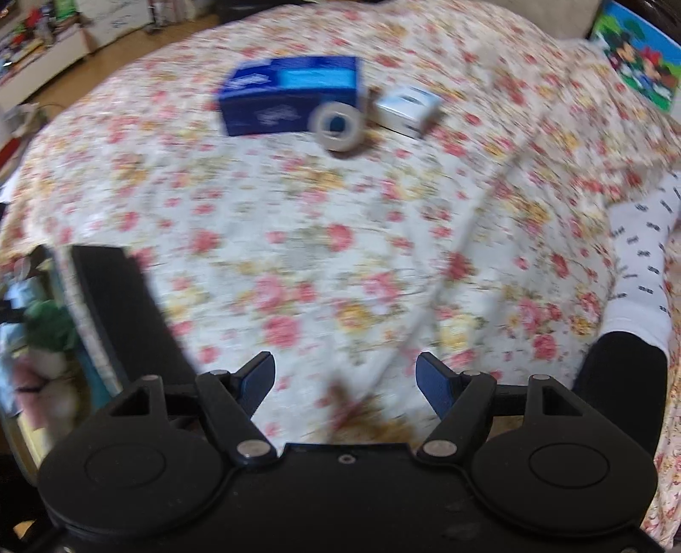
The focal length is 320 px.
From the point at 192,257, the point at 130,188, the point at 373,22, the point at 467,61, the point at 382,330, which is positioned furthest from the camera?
the point at 373,22

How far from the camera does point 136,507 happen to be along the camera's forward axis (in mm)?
33

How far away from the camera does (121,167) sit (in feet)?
0.92

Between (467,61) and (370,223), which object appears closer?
(370,223)

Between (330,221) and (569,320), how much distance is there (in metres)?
0.23

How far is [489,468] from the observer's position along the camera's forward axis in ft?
0.16

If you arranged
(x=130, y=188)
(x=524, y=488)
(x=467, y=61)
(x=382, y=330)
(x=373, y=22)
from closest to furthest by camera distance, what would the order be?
(x=524, y=488) < (x=382, y=330) < (x=130, y=188) < (x=467, y=61) < (x=373, y=22)

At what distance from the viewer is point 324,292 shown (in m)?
0.23

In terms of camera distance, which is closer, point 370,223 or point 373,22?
point 370,223

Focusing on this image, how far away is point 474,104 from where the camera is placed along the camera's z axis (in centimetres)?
35.5

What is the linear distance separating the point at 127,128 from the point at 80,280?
0.868 feet

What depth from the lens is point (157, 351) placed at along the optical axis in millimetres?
188

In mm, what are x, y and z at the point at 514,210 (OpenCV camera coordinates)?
(157, -68, 268)

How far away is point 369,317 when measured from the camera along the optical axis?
0.725 feet

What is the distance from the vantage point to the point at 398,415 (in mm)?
197

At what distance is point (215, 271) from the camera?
0.23 metres

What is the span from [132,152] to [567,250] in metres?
0.49

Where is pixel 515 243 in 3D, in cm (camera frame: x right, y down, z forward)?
(14.6, -3.3, 25.2)

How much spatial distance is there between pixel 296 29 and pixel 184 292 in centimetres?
52.3

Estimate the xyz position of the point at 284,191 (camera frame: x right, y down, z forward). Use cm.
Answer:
(-5.7, -7.9, 26.8)

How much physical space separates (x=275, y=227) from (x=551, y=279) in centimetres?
24.6

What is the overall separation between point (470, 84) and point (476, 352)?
0.40m
